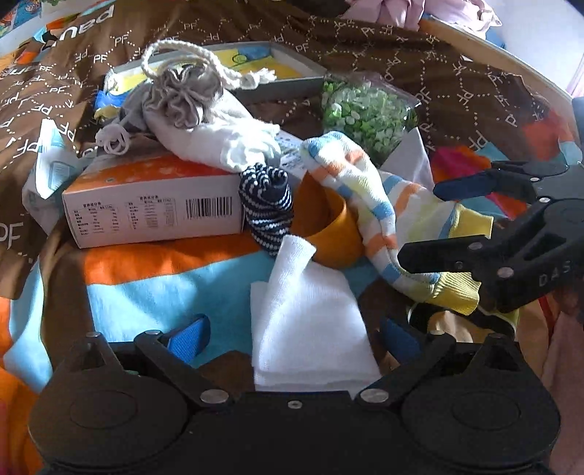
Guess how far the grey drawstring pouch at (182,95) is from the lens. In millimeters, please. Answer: 127 mm
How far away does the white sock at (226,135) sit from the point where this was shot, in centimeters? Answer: 13.8 cm
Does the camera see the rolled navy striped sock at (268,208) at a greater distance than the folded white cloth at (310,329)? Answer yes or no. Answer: yes
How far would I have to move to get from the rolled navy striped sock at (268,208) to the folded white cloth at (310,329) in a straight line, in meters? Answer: 0.077 m
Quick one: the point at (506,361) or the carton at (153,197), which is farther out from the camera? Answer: the carton at (153,197)
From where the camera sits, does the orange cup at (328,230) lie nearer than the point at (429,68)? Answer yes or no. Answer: yes
